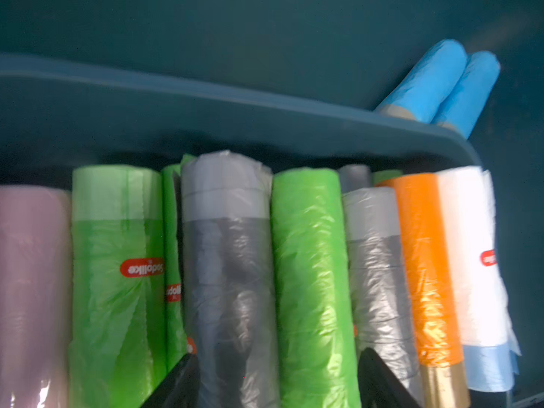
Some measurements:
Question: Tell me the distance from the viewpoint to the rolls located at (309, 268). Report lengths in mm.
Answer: 124 millimetres

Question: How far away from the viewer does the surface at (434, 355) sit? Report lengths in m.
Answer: 0.153 metres

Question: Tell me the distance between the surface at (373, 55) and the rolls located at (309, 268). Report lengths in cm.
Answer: 25.0 centimetres

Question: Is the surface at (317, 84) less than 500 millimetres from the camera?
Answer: yes

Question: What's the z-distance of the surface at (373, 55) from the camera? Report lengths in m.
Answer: 0.273 metres

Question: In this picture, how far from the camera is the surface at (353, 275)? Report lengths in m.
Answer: 0.141 metres

